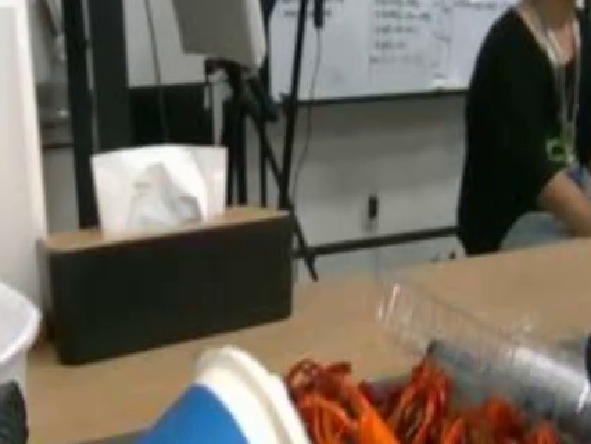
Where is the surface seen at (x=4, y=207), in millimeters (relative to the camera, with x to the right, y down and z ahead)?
(-274, -10, 621)

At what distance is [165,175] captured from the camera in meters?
0.64

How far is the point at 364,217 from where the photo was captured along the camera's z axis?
3.04 m

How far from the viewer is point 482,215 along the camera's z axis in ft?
6.63

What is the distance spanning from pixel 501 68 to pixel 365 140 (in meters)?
1.07

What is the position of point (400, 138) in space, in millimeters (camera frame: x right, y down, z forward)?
(457, -264, 3044)

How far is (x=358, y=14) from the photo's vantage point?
265.3 centimetres

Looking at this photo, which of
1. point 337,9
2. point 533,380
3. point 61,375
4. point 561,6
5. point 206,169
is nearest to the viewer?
point 533,380

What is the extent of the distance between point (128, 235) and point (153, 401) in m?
0.14

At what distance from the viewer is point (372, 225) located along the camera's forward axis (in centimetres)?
306.8

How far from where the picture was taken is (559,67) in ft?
6.53

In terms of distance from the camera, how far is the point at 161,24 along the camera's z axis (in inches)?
105.18

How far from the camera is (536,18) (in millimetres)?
1979

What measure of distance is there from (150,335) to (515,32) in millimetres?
1615

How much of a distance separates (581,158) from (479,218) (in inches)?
14.65

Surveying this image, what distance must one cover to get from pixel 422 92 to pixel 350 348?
2300 millimetres

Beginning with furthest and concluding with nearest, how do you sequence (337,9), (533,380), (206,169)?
(337,9)
(206,169)
(533,380)

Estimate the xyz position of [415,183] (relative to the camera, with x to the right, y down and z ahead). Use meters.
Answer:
(0.537, -0.117, 3.109)

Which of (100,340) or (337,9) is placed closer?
(100,340)

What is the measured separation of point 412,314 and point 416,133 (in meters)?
2.66

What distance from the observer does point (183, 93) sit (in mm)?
2693

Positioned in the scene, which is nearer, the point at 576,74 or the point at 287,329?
the point at 287,329

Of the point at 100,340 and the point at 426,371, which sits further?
the point at 100,340
